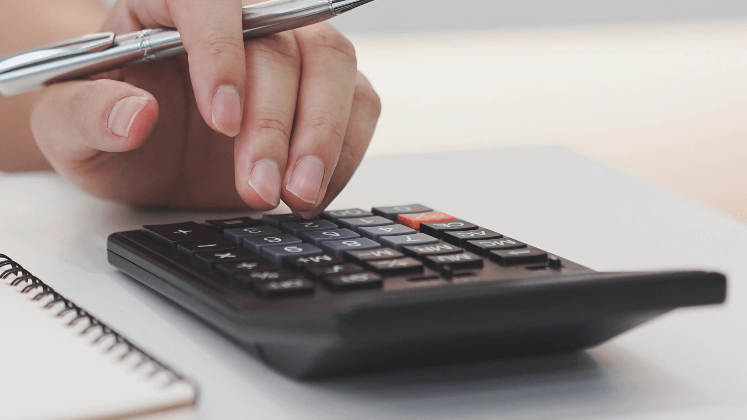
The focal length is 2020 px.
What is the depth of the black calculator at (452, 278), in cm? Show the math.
Edge pixels: (191, 313), (725, 274)
Physical span ~ 12.0 cm
Span in the image = sqrt((725 - 191)**2 + (313 - 274)**2) = 535 px
Distance from the camera = focal length * physical span / span in the image = 2020 * 12.0 / 535 = 45.3 cm
